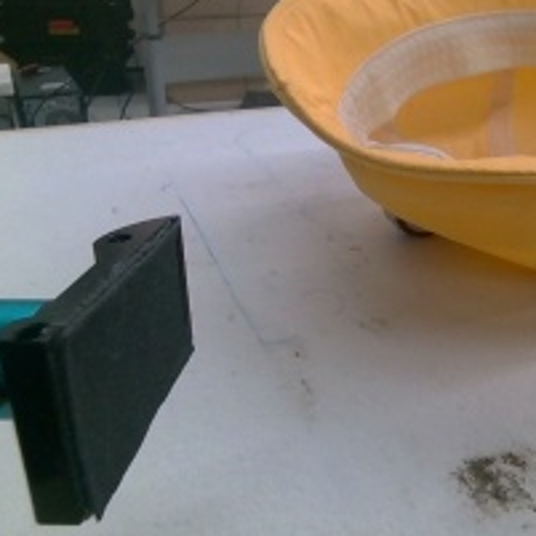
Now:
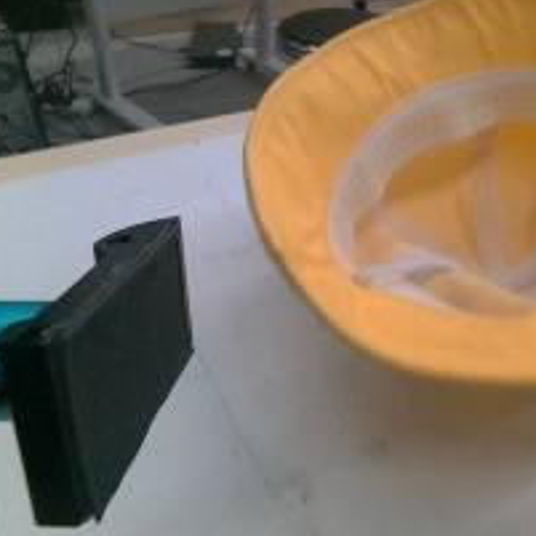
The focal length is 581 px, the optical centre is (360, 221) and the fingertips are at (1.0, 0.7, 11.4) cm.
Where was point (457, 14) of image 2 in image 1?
out of view
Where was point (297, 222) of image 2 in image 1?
[309, 88]
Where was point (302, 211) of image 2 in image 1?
[315, 85]
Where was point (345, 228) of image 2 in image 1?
[357, 127]
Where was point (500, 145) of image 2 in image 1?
[518, 96]
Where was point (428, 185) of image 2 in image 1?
[446, 130]
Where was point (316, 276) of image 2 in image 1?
[327, 123]
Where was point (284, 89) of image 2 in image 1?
out of view
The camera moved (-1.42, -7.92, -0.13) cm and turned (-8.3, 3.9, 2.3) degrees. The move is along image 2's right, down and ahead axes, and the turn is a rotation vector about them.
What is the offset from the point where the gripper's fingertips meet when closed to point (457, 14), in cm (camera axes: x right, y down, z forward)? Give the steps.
In image 1: out of view, so can't triangulate
Estimated depth ≈ 28.2 cm
Right of the camera = (x − centre x) × depth ÷ focal length = (457 − 360) × 28.2 ÷ 581 = 4.7 cm
Down from the camera = (y − centre y) × depth ÷ focal length = (14 − 221) × 28.2 ÷ 581 = -10.0 cm
From the fingertips = (right, down, depth) − fingertips = (4.7, -10.0, 28.2) − (1.0, 0.7, 11.4) = (3.7, -10.7, 16.8) cm
Would closing now pinch that exact spot? no
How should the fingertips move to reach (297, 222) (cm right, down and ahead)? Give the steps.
In image 1: (309, 88)
Lens distortion: small
Corrected for the turn = (309, 88) rotated by (8.3, -3.9, -2.3) degrees = (258, -3)
Disparity in y = -3 − 222 = -225 px
Pixels from centre = -3 − 221 = -224 px
Depth = (focal length × move down − pixels from centre × move ahead) ÷ disparity = (581 × (-7.92) − (-224) × (-0.13)) ÷ (-225) = (-4601.52 − 29.12) ÷ (-225) = -4630.64 ÷ (-225) = 20.6 cm
Right of the camera = (x − centre x) × depth ÷ focal length = (297 − 360) × 20.6 ÷ 581 = -2.2 cm
Down from the camera = (y − centre y) × depth ÷ focal length = (222 − 221) × 20.6 ÷ 581 = 0.0 cm
From the fingertips = (right, down, depth) − fingertips = (-2.2, 0.0, 20.6) − (1.0, 0.7, 11.4) = (-3.2, -0.7, 9.2) cm
Would closing now pinch that exact spot? no
